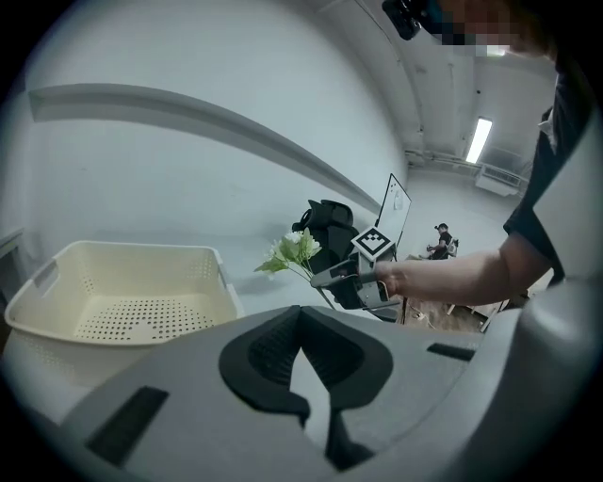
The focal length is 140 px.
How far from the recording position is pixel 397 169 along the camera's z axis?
2.532 m

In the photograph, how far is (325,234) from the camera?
1.098 m

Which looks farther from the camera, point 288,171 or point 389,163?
point 389,163

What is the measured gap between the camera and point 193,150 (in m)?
0.633

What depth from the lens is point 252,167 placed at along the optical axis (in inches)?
36.17

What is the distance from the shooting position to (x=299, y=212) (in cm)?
134.5

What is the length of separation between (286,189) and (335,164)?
0.563 meters

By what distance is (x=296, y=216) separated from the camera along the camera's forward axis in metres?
1.341

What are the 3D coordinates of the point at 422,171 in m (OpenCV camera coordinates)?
(3.357, -1.895, 3.025)

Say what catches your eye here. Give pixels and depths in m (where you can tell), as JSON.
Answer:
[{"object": "basket", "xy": [123, 293]}, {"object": "flowers", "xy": [294, 251], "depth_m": 0.385}]

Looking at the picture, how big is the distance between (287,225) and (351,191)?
110.2 cm

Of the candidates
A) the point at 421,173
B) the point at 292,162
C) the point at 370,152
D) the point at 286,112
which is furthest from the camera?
the point at 421,173

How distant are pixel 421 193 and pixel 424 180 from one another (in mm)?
398

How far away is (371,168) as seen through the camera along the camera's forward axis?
5.815 ft

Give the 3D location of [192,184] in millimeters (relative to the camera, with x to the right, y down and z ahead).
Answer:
(-659, -338, 705)

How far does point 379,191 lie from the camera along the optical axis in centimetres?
214.8

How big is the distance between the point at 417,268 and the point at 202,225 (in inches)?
42.39

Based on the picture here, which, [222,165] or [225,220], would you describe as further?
[225,220]
